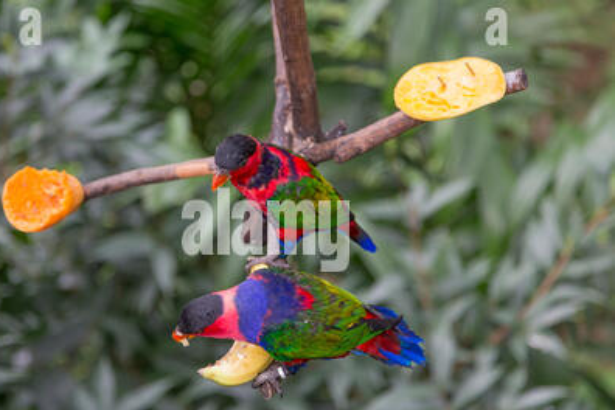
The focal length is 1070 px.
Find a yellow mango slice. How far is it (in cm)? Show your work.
Position in the image: (449, 89)
Edge pixels: (395, 98), (503, 78)
Apparent size = √((503 − 395)² + (98 − 78)²) = 110 px
Actual size ≈ 12.0 cm
Distance = focal length × actual size / apparent size = 1070 × 12.0 / 110 = 116.7 cm
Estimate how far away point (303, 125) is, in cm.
131.4
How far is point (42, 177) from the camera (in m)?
1.228
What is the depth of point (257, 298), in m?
1.194
